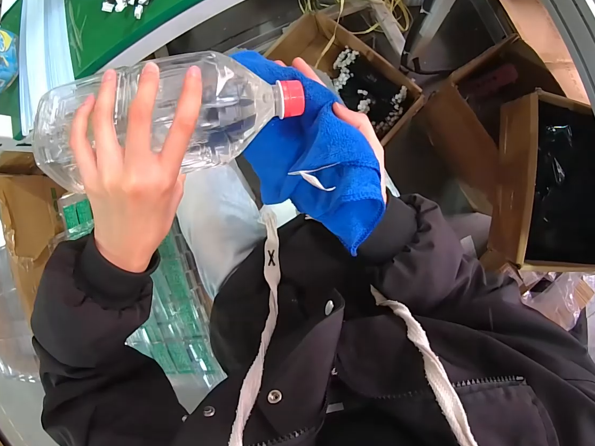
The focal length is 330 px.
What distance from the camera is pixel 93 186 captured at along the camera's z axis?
0.621 feet

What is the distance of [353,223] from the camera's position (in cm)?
27.7

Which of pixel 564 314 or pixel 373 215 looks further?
pixel 564 314

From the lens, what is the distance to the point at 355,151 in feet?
0.775

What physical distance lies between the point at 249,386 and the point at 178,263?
0.662 m

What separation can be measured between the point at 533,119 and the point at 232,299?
1.951 ft

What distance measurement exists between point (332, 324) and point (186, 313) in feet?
2.281

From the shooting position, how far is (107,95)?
18.0 cm

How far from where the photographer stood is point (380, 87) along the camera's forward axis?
890 mm

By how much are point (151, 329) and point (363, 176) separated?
2.820ft

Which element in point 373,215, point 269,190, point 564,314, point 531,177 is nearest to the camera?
point 373,215

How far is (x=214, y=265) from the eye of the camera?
1.604 feet

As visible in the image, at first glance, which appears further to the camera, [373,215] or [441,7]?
[441,7]

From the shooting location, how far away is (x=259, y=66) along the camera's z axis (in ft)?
0.839

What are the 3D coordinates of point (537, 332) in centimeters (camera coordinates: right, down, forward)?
(22.1, 10.8, 23.4)

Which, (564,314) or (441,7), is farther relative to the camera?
(564,314)

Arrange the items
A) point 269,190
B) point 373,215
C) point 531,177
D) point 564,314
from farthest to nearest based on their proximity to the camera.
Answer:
point 564,314 → point 531,177 → point 269,190 → point 373,215

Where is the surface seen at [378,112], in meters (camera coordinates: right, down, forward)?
(0.240, -0.325, 0.910)

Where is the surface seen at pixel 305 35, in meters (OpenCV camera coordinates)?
(0.020, -0.591, 0.916)

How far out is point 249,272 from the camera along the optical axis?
1.528ft

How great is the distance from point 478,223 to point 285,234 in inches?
31.95

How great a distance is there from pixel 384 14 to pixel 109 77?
96.6 cm

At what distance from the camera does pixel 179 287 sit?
84.4 cm
